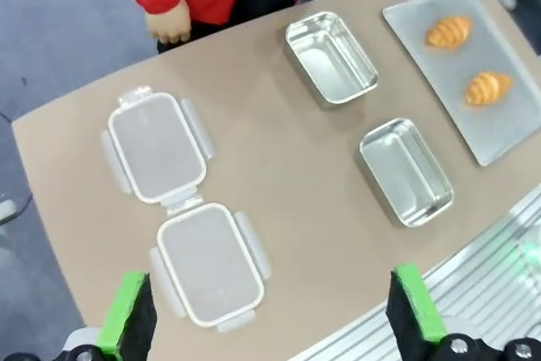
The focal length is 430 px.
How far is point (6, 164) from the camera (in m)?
1.523
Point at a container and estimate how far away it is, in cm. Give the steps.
Location: (330, 60)
Edge pixels: (303, 20), (355, 97)
Span in pixels = √((355 − 303)² + (97 − 20)²) = 93 px
Real span ≈ 18.3 cm
Depth = focal length × real span / span in pixels = 430 × 18.3 / 93 = 84.6 cm
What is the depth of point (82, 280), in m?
0.640
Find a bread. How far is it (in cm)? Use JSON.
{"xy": [452, 31], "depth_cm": 86.7}
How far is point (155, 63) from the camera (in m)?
0.773
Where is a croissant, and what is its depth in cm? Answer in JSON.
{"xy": [488, 87], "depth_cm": 83.2}
